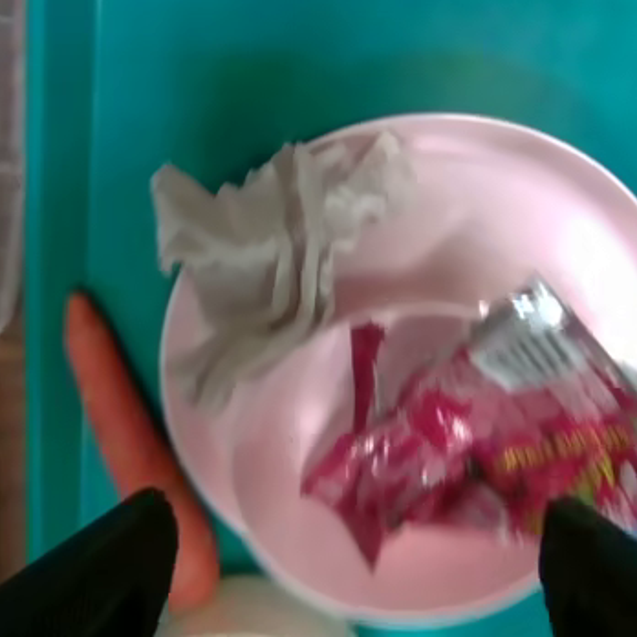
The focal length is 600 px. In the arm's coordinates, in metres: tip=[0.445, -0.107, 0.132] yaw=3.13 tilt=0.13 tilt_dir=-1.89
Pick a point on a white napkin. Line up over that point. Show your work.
White napkin: at (255, 237)
Spot straight below the gripper: (344, 298)
Error right in the image ≈ -0.023 m
Error up in the image ≈ 0.031 m
Image right, in the arm's axes = (cos(yaw), sin(yaw)) = (cos(3.13), sin(3.13)) = (-1.000, 0.012)
Image up, in the arm's axes = (-sin(yaw), cos(yaw)) = (-0.012, -1.000)
Move = error right × image right + error up × image up = -0.023 × (-1.000, 0.012) + 0.031 × (-0.012, -1.000) = (0.023, -0.031) m
Goal = tip + move = (0.445, -0.107) + (0.023, -0.031) = (0.468, -0.138) m
Distance to move = √(0.023² + (-0.031)²) = 0.039 m
Lined up to begin with (within 0.02 m)? 0.039 ≥ 0.02, so no
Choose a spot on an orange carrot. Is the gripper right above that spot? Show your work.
Orange carrot: at (141, 464)
Spot straight below the gripper: (344, 298)
Error right in the image ≈ -0.075 m
Error up in the image ≈ -0.063 m
Image right, in the arm's axes = (cos(yaw), sin(yaw)) = (cos(3.13), sin(3.13)) = (-1.000, 0.012)
Image up, in the arm's axes = (-sin(yaw), cos(yaw)) = (-0.012, -1.000)
Move = error right × image right + error up × image up = -0.075 × (-1.000, 0.012) + (-0.063) × (-0.012, -1.000) = (0.076, 0.062) m
Goal = tip + move = (0.445, -0.107) + (0.076, 0.062) = (0.521, -0.045) m
Distance to move = √(0.076² + 0.062²) = 0.098 m
Lined up (within 0.02 m)? 0.098 ≥ 0.02, so no
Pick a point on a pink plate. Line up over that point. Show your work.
Pink plate: at (524, 213)
Spot straight below the gripper: (344, 298)
Error right in the image ≈ 0.058 m
Error up in the image ≈ 0.031 m
Image right, in the arm's axes = (cos(yaw), sin(yaw)) = (cos(3.13), sin(3.13)) = (-1.000, 0.012)
Image up, in the arm's axes = (-sin(yaw), cos(yaw)) = (-0.012, -1.000)
Move = error right × image right + error up × image up = 0.058 × (-1.000, 0.012) + 0.031 × (-0.012, -1.000) = (-0.058, -0.030) m
Goal = tip + move = (0.445, -0.107) + (-0.058, -0.030) = (0.387, -0.137) m
Distance to move = √((-0.058)² + (-0.030)²) = 0.065 m
Lined up to begin with (within 0.02 m)? 0.065 ≥ 0.02, so no
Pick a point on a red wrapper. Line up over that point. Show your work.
Red wrapper: at (518, 425)
Spot straight below the gripper: (344, 298)
Error right in the image ≈ 0.053 m
Error up in the image ≈ -0.030 m
Image right, in the arm's axes = (cos(yaw), sin(yaw)) = (cos(3.13), sin(3.13)) = (-1.000, 0.012)
Image up, in the arm's axes = (-sin(yaw), cos(yaw)) = (-0.012, -1.000)
Move = error right × image right + error up × image up = 0.053 × (-1.000, 0.012) + (-0.030) × (-0.012, -1.000) = (-0.053, 0.031) m
Goal = tip + move = (0.445, -0.107) + (-0.053, 0.031) = (0.392, -0.076) m
Distance to move = √((-0.053)² + 0.031²) = 0.061 m
Lined up to begin with (within 0.02 m)? 0.061 ≥ 0.02, so no
